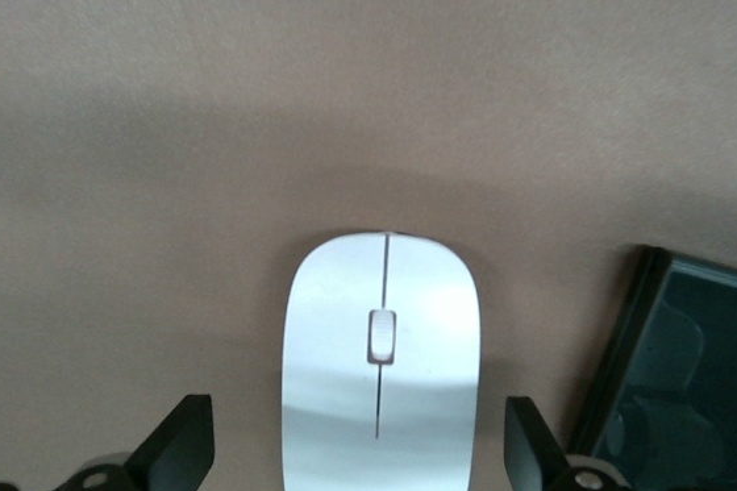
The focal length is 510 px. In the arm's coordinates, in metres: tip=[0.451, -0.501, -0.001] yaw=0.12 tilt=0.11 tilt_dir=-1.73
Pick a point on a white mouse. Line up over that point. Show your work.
White mouse: at (381, 383)
Where the gripper would land: (359, 430)
Error right in the picture ≈ 0.008 m
Error up in the picture ≈ 0.028 m
Picture right, in the arm's axes = (cos(yaw), sin(yaw)) = (cos(0.12), sin(0.12)) = (0.993, 0.120)
Picture up, in the arm's axes = (-sin(yaw), cos(yaw)) = (-0.120, 0.993)
Move = error right × picture right + error up × picture up = 0.008 × (0.993, 0.120) + 0.028 × (-0.120, 0.993) = (0.005, 0.029) m
Goal = tip + move = (0.451, -0.501) + (0.005, 0.029) = (0.456, -0.472) m
Distance to move = √(0.005² + 0.029²) = 0.029 m
Lined up before the move (within 0.02 m)? 0.029 ≥ 0.02, so no
